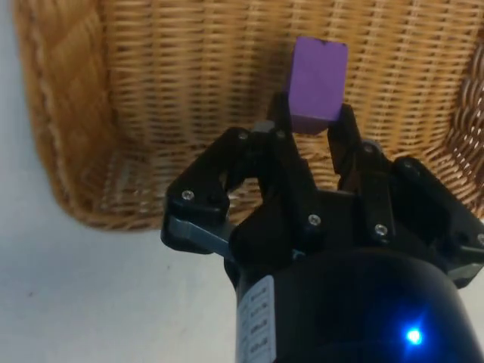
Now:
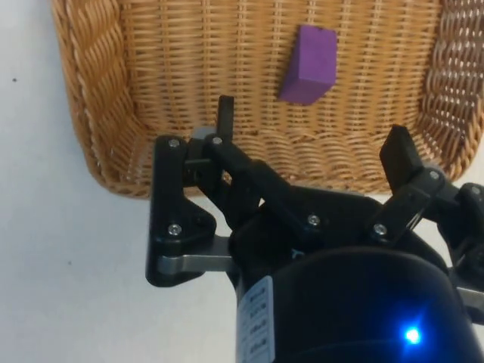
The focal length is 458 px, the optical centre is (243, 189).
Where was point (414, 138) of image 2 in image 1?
[441, 159]
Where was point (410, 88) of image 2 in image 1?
[441, 100]
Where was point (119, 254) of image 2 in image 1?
[90, 284]
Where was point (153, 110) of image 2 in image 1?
[137, 119]
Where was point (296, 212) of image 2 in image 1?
moved
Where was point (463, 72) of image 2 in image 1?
out of view
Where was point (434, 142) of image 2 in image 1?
[467, 165]
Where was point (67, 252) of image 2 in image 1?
[26, 282]
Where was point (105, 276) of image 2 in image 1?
[72, 308]
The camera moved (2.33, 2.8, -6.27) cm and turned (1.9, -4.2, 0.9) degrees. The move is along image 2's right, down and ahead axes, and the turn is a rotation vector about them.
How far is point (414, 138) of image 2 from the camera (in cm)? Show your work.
In image 1: (441, 159)
Lens distortion: small
Without the rotation = (441, 159) rotated by (-1.9, 4.2, -0.9) degrees = (481, 170)
Disparity in x = 481 - 414 = 67 px
Pixels from centre = 481 - 243 = 238 px
Depth = (focal length · move right - pixels from centre · move ahead) / disparity = (458 · 2.33 - 238 · (-6.27)) / 67 = (1067.14 - (-1492.26)) / 67 = 2559.4 / 67 = 38.2 cm
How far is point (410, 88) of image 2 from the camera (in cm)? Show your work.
In image 1: (441, 100)
Lens distortion: small
Without the rotation = (441, 100) rotated by (-1.9, 4.2, -0.9) degrees = (479, 109)
Disparity in x = 479 - 410 = 69 px
Pixels from centre = 479 - 243 = 236 px
Depth = (focal length · move right - pixels from centre · move ahead) / disparity = (458 · 2.33 - 236 · (-6.27)) / 69 = (1067.14 - (-1479.72)) / 69 = 2546.86 / 69 = 36.9 cm
